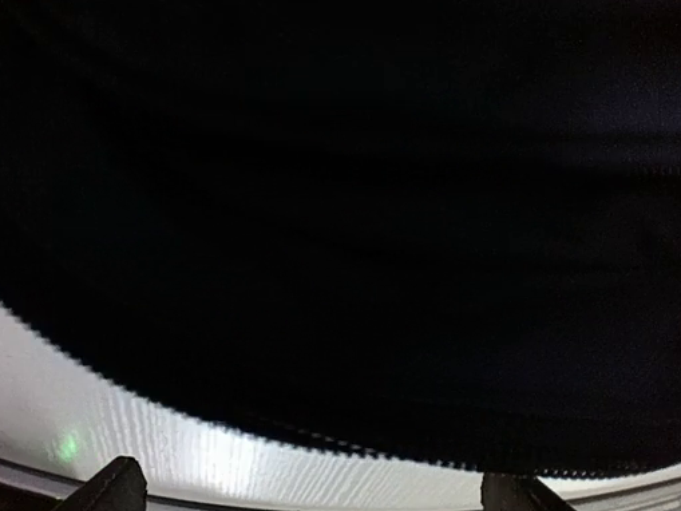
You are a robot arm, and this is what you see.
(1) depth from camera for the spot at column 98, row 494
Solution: 0.069 metres
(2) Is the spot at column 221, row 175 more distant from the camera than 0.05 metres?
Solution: yes
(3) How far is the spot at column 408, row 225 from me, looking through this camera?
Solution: 0.124 metres
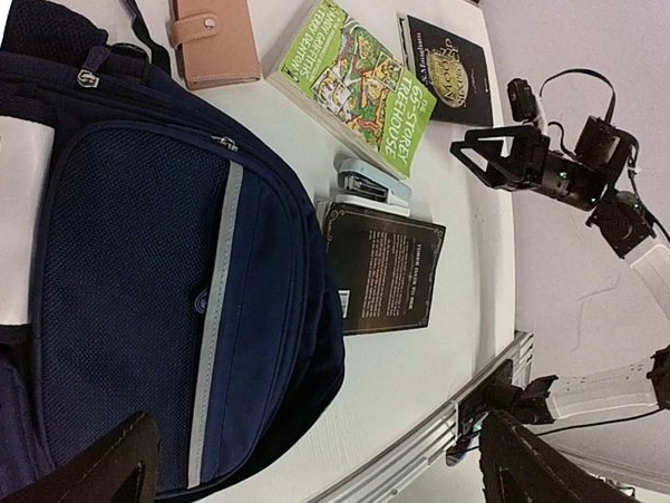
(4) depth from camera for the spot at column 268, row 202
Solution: 0.235 metres
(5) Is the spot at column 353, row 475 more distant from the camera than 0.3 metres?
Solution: yes
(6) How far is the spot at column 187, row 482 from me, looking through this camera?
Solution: 0.223 metres
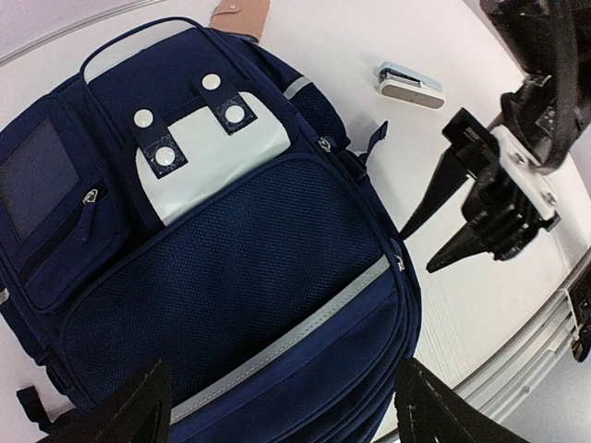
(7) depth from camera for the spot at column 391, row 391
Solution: 0.217 metres
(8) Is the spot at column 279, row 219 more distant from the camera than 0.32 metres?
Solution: no
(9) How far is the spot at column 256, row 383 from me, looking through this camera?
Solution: 0.182 metres
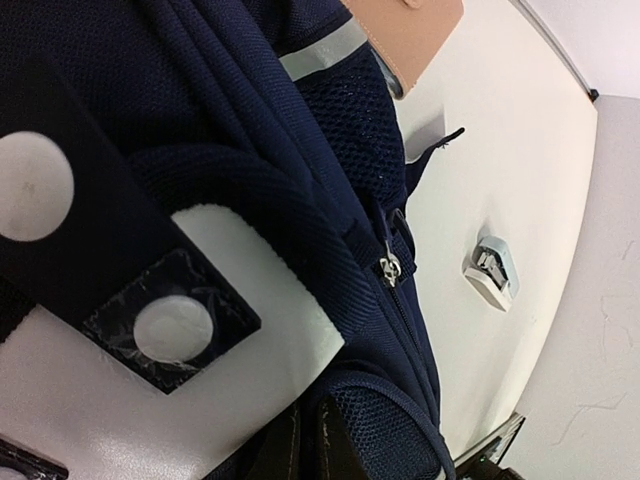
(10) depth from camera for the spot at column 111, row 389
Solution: 0.062 metres
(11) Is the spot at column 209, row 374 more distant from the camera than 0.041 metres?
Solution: yes
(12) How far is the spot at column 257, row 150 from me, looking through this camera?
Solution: 0.085 metres
